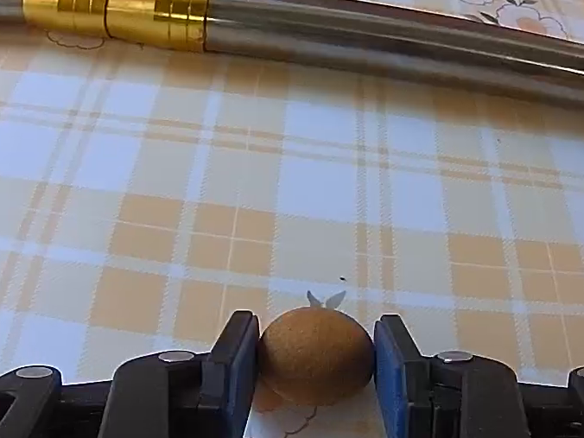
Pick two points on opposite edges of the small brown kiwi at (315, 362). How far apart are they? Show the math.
Physical size ≈ 2.2 cm
Edge pixels: (315, 307), (315, 405)
Size in the image = 405 - 307 = 98 px
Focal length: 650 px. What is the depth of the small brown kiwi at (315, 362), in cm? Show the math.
Depth = focal length · physical size / size in the image = 650 · 2.2 / 98 = 14.6 cm
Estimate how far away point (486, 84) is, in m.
0.252
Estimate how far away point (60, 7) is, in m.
0.240
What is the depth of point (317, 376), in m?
0.135
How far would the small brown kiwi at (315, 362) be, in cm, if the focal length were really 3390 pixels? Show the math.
Depth = focal length · physical size / size in the image = 3390 · 2.2 / 98 = 76.1 cm
